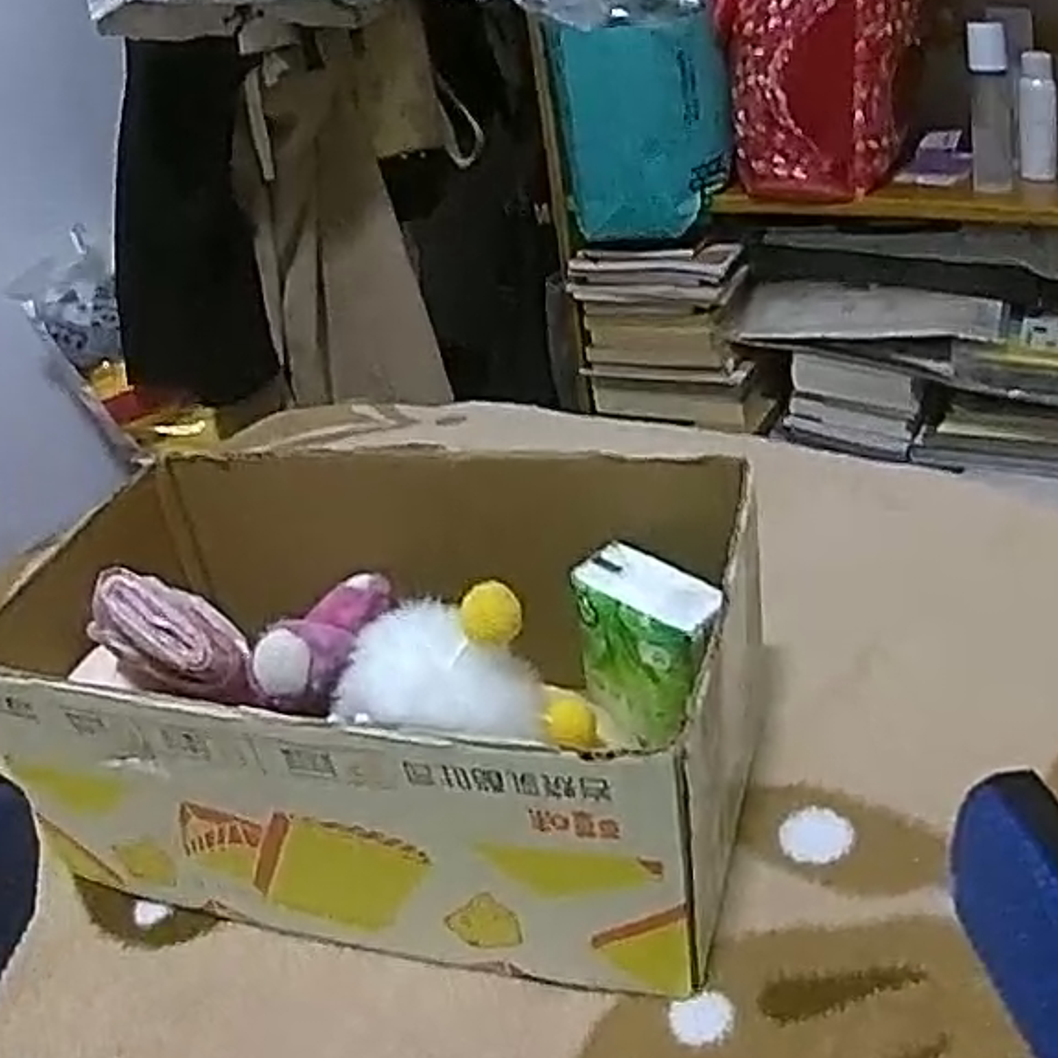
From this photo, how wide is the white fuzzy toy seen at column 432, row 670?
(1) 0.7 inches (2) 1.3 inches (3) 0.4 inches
(2) 1.3 inches
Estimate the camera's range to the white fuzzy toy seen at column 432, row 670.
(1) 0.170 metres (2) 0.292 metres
(2) 0.292 metres
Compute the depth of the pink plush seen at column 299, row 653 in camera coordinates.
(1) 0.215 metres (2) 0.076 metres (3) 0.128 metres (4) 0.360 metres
(4) 0.360 metres
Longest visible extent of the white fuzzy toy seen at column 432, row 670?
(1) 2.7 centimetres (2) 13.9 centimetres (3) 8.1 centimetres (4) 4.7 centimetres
(4) 4.7 centimetres
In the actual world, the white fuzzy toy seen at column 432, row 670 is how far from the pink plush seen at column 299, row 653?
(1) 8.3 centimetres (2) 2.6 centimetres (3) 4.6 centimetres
(1) 8.3 centimetres
